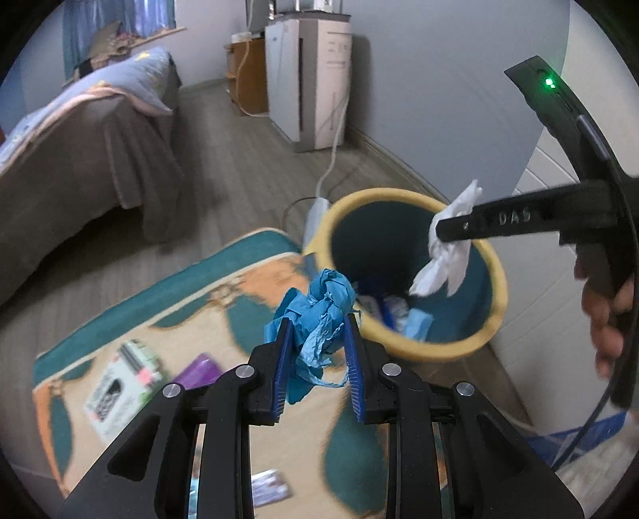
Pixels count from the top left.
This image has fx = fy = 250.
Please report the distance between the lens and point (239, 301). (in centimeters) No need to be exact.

~26 cm

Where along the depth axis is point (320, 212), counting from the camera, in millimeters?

~611 mm

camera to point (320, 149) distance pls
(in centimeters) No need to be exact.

~97 cm

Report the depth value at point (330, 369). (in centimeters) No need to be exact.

~22 cm

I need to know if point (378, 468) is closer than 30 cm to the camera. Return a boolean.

True

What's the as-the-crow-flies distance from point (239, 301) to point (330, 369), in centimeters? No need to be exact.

~12 cm

